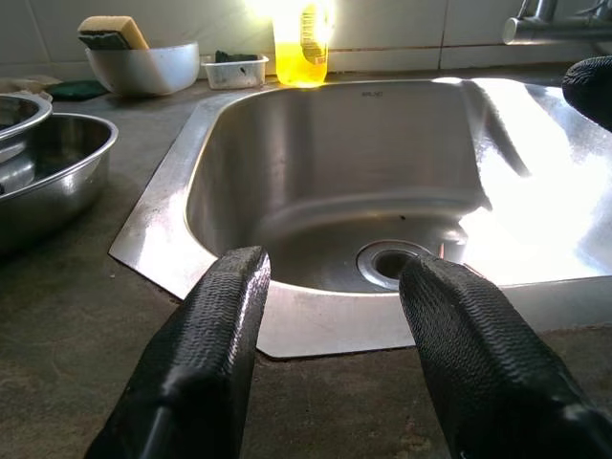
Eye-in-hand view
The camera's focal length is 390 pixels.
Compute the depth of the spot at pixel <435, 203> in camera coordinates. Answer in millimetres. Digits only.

586

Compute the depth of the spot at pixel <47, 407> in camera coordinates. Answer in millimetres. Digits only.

104

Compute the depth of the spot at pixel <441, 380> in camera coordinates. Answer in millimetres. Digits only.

81

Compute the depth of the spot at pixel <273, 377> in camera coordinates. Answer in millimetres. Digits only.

109

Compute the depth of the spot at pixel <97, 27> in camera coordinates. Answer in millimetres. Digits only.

416

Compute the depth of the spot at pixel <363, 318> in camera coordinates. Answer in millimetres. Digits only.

127

